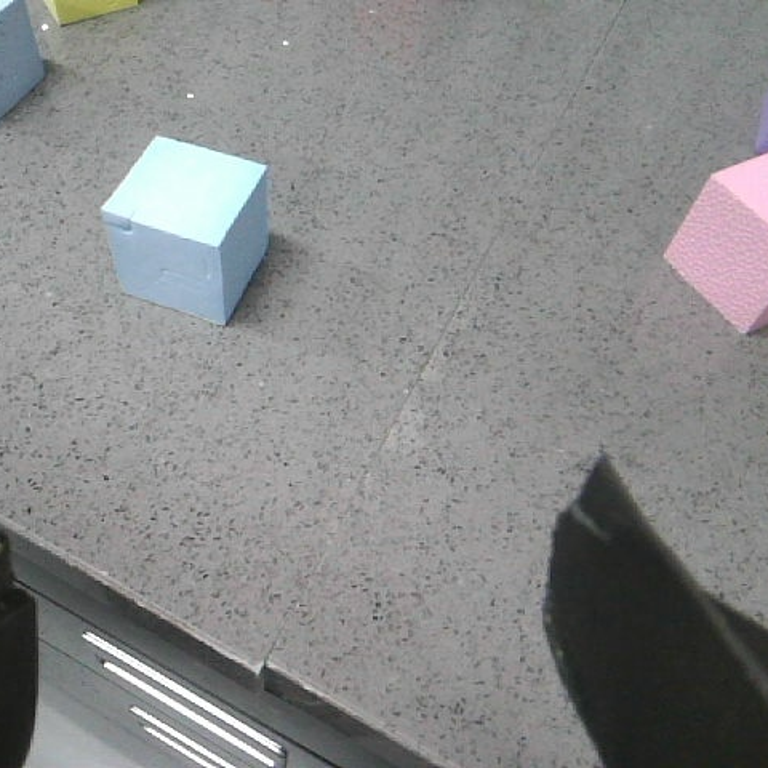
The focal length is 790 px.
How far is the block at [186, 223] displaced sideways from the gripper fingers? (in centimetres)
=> Probably 4.3 centimetres to the left.
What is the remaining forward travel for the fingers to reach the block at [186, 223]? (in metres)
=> About 0.266 metres along the axis.
